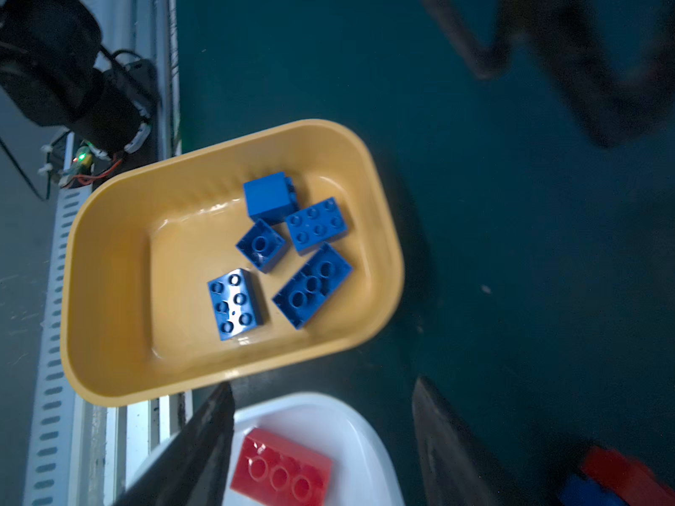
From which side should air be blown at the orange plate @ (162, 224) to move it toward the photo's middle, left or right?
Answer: left
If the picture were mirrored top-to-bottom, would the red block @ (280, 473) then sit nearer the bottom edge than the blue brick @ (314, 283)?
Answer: no
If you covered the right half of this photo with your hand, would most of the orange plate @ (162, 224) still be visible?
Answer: yes
